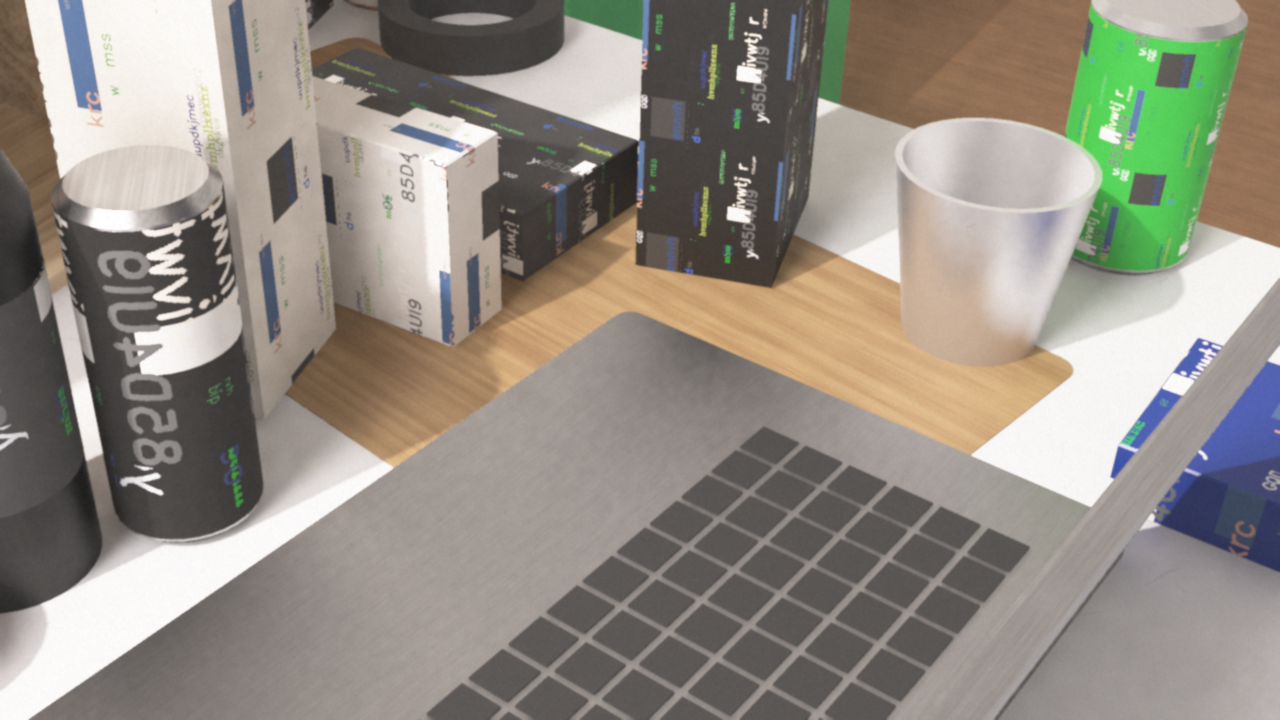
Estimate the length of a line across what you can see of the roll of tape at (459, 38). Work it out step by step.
Real size ≈ 10.5 cm
Endpoints: (380, 38), (564, 38)
Size in the image = 564 − 380 = 184 px
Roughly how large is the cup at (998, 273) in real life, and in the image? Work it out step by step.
Real size ≈ 10.6 cm
Endpoints: (998, 119), (998, 365)
Size in the image = 365 − 119 = 246 px
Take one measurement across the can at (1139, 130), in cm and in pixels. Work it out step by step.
Real size ≈ 6.5 cm
Endpoints: (1068, 116), (1215, 145)
Size in the image = √((1215 − 1068)² + (145 − 116)²) = 150 px
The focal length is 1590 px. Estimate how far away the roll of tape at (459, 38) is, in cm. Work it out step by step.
Depth = focal length × real size / size in the image = 1590 × 10.5 / 184 = 90.7 cm
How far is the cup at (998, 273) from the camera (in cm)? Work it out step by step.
Depth = focal length × real size / size in the image = 1590 × 10.6 / 246 = 68.5 cm
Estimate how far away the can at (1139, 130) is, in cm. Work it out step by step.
Depth = focal length × real size / size in the image = 1590 × 6.5 / 150 = 68.9 cm
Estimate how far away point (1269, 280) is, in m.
0.736
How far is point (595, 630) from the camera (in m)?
0.516
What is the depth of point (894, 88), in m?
2.464
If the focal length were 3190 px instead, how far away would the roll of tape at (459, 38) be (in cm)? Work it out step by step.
Depth = focal length × real size / size in the image = 3190 × 10.5 / 184 = 182.0 cm
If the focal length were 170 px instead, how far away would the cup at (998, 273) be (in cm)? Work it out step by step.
Depth = focal length × real size / size in the image = 170 × 10.6 / 246 = 7.3 cm
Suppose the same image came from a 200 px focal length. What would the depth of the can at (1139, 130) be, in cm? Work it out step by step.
Depth = focal length × real size / size in the image = 200 × 6.5 / 150 = 8.7 cm
